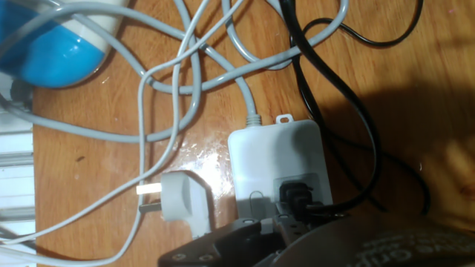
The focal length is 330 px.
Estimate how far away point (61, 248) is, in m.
0.270
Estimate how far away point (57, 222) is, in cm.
27.2
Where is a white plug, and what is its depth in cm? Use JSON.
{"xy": [183, 205], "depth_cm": 24.2}
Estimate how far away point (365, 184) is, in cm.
27.5
